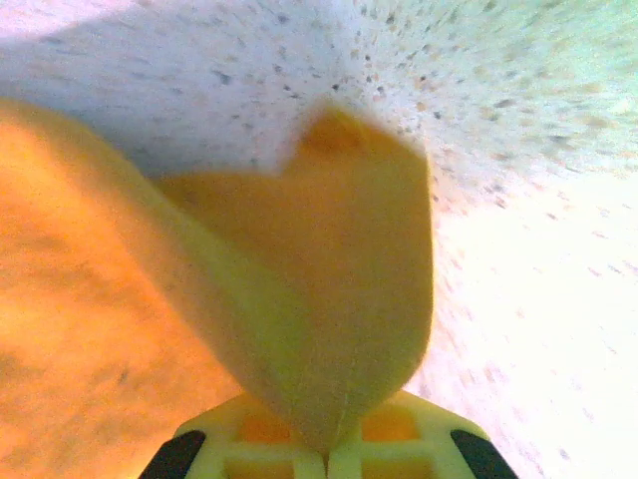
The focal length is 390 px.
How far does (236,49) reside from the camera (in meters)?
0.136

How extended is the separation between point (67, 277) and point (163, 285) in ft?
0.153

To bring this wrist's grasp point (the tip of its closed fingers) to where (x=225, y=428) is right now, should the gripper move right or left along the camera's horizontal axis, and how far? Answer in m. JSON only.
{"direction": "left", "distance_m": 0.017}

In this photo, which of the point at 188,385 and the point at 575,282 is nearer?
the point at 575,282

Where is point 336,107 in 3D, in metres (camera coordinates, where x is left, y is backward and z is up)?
(-0.005, -0.132, 0.046)

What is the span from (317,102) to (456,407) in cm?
11.8

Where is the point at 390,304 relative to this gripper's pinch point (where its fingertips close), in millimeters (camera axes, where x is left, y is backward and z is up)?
(-21, -30, 15)

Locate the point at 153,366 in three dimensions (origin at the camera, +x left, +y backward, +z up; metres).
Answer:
(0.066, -0.152, -0.048)

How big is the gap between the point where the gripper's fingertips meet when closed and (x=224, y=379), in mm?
66

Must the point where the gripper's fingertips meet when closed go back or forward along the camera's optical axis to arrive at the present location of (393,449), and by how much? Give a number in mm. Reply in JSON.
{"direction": "back", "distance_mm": 34}

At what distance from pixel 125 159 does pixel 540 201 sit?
0.481ft

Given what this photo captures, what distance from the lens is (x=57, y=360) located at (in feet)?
0.512

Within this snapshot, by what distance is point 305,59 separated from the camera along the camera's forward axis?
13.2cm

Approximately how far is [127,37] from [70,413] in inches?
5.81

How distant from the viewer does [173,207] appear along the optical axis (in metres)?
0.139

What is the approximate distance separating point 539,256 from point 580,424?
2.38 inches

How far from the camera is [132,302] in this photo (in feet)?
0.492

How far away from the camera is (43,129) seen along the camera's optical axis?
0.137 metres

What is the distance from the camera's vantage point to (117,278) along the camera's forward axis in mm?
149

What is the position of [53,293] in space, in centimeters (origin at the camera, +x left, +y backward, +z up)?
(10.6, -15.3, -2.0)

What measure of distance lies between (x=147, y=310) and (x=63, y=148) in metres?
0.065

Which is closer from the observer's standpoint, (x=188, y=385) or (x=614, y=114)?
(x=614, y=114)

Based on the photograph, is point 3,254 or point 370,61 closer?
point 370,61

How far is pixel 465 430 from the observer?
0.062 meters

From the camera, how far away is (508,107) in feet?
0.405
